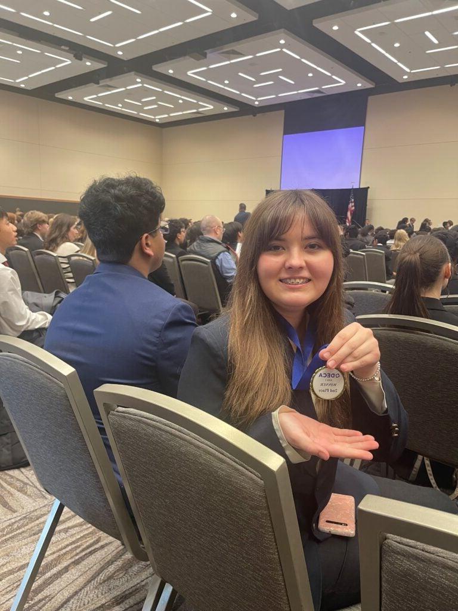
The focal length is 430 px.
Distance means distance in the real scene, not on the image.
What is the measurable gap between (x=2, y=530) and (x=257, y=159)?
1404 centimetres

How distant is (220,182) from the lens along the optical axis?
51.1 feet

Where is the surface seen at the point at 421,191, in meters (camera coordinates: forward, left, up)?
(11.40, -5.06, 2.99)

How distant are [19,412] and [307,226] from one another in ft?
2.75

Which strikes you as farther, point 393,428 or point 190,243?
point 190,243

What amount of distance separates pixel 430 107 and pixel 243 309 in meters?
12.3

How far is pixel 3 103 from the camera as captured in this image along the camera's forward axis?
12.7 metres

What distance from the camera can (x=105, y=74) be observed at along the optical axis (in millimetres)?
10945

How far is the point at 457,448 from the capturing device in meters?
1.33

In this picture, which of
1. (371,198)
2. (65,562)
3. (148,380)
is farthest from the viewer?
(371,198)

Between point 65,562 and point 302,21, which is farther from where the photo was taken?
point 302,21

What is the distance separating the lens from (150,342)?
3.80 ft

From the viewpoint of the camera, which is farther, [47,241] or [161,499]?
[47,241]

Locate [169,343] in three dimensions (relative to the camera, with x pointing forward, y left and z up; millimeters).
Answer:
(1174, 161, -104)

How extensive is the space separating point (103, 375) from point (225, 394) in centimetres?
38

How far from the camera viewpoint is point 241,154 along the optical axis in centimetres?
1477

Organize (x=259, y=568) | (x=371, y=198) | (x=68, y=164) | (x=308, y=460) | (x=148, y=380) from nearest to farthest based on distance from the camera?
(x=259, y=568), (x=308, y=460), (x=148, y=380), (x=371, y=198), (x=68, y=164)

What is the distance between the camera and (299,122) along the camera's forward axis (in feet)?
42.6

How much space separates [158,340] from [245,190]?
14.2m

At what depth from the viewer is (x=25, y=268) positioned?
13.6 ft

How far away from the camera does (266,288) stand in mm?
1039

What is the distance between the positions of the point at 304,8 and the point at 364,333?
8512 millimetres

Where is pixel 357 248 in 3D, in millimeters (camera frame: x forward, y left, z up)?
(5758, -1709, 757)
